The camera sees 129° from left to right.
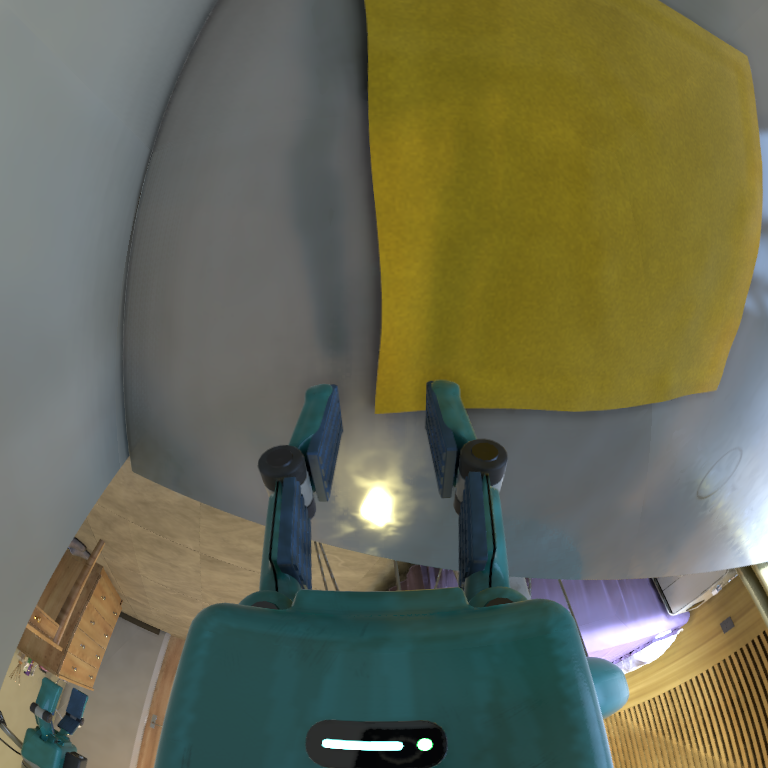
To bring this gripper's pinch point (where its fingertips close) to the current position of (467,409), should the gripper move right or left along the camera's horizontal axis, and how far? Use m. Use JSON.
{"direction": "right", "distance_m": 0.044}

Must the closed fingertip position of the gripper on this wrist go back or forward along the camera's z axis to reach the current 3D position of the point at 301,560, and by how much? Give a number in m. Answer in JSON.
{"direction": "back", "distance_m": 0.057}

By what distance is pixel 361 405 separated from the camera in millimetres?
174

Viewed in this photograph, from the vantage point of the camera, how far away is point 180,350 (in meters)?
0.157

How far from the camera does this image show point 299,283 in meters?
0.142

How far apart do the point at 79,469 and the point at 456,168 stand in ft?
0.793

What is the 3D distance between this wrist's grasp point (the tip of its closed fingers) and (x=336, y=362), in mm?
44

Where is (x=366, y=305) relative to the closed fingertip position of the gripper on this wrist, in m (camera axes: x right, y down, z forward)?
(-0.007, -0.051, 0.012)

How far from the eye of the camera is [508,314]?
145 mm

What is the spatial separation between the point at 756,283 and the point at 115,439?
45.2cm

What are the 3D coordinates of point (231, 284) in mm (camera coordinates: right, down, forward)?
(-70, -45, 141)

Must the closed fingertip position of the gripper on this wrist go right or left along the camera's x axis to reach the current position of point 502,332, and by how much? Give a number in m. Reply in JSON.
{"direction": "right", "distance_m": 0.055}

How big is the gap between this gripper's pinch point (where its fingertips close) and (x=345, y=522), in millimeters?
121

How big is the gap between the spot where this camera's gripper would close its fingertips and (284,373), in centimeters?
6.1

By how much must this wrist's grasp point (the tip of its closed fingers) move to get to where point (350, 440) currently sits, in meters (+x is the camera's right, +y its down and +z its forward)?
(-0.018, 0.014, 0.050)

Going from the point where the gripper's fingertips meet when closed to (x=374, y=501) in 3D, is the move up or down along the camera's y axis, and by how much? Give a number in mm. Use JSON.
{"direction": "down", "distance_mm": 59}

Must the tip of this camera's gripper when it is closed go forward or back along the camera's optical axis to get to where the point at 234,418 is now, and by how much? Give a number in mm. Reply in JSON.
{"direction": "forward", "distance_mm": 43}

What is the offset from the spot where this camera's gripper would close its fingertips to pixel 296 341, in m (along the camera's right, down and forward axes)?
(-0.041, -0.037, 0.021)

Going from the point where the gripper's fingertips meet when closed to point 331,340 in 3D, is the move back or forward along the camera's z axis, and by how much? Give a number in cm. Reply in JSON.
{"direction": "forward", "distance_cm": 2.1}

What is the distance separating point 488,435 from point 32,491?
0.241 metres
